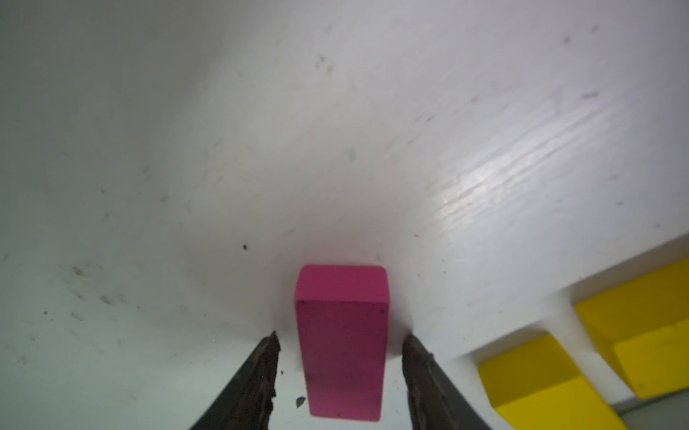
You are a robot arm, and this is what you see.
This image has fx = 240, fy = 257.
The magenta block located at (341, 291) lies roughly 3.5 cm from the fingertips.
